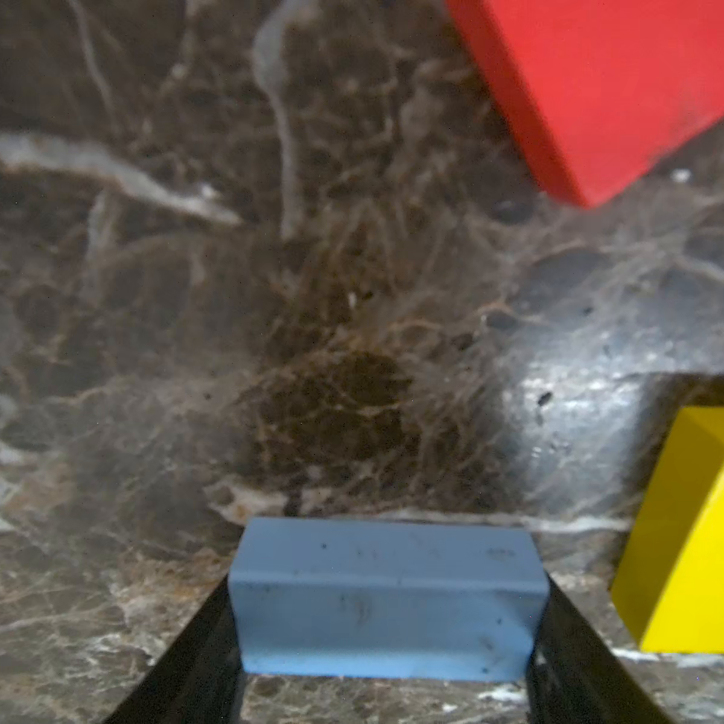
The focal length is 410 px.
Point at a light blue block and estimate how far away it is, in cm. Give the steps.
Position in the image: (354, 596)
Endpoints: (230, 594), (544, 605)
Apparent size = sqrt((544 - 230)^2 + (605 - 594)^2) = 314 px
Physical size ≈ 6.0 cm
Distance = focal length * physical size / apparent size = 410 * 6.0 / 314 = 7.8 cm
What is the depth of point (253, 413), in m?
0.077
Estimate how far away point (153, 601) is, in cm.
10.0
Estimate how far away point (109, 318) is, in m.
0.069
